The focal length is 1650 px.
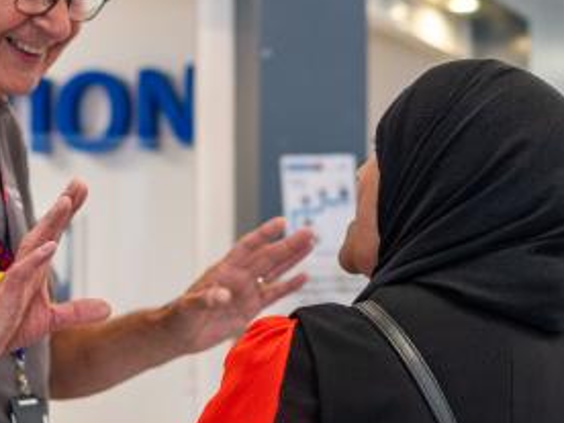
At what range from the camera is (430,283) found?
1771mm

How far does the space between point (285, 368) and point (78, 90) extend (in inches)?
183

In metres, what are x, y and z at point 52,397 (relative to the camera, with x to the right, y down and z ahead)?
(-0.34, 0.28, 2.44)

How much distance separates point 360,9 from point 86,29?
2.11 meters

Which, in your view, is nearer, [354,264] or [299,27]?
[354,264]

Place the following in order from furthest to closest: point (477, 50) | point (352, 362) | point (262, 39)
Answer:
point (477, 50) > point (262, 39) > point (352, 362)

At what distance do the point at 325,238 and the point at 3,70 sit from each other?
2330 mm

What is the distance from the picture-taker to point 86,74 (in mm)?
6252

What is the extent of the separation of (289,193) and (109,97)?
210 cm

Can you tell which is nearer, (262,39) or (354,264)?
(354,264)

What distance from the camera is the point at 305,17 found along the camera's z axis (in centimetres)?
434

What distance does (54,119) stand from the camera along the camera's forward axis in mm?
6308

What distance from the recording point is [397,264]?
1.80 meters

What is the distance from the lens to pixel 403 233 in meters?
1.81

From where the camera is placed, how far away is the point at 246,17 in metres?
4.36

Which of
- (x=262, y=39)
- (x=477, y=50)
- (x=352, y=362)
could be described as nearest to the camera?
(x=352, y=362)

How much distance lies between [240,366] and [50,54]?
2.11 feet

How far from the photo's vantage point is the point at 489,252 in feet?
5.81

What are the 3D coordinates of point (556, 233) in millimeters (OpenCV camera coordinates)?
(295, 24, 1803)

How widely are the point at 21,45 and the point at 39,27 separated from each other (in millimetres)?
34

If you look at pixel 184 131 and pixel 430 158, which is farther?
pixel 184 131

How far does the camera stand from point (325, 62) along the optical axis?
4.36 m

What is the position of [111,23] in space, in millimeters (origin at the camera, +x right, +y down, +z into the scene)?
(-657, -725, 6331)
